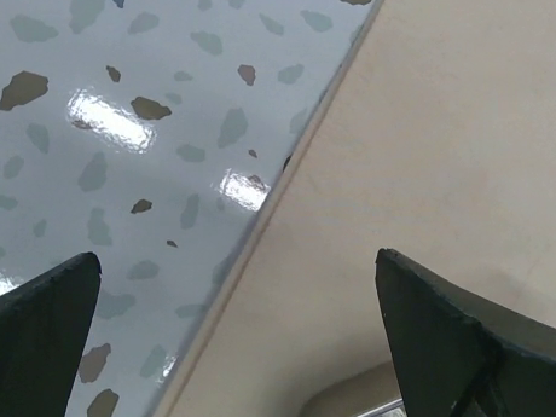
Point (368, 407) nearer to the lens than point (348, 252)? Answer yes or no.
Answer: Yes
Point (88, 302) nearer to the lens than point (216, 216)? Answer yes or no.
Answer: Yes
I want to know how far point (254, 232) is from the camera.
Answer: That's 23.8cm.
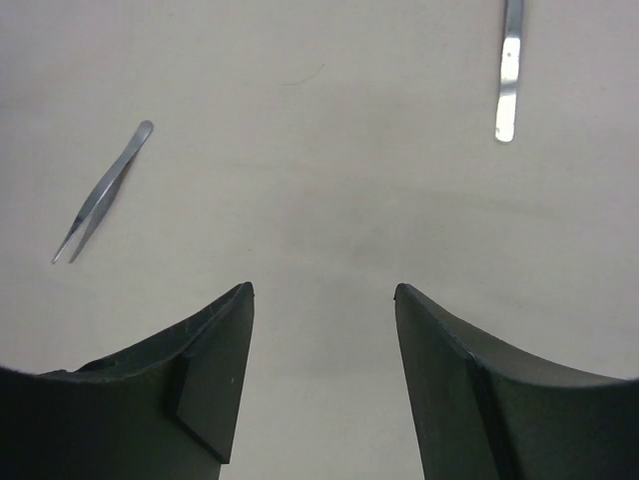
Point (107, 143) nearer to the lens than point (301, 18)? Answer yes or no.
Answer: No
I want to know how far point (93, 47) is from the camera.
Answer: That's 30.3cm.
